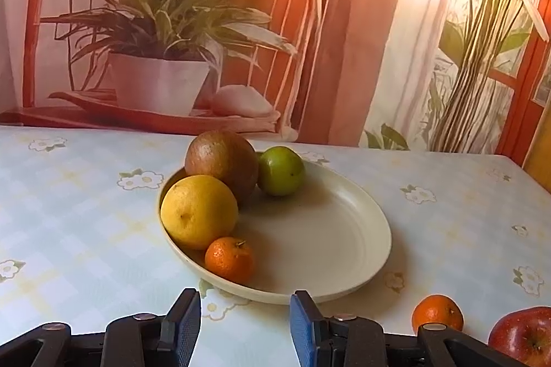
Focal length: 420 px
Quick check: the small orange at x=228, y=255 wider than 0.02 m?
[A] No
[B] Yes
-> B
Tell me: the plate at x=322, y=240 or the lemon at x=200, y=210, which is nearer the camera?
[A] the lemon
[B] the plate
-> A
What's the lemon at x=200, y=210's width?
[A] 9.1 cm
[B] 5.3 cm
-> B
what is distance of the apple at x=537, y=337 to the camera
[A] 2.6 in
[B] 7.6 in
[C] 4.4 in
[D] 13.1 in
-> B
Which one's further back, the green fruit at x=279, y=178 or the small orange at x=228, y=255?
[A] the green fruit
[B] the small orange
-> A
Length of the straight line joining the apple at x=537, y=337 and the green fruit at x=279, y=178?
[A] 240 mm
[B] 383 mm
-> A
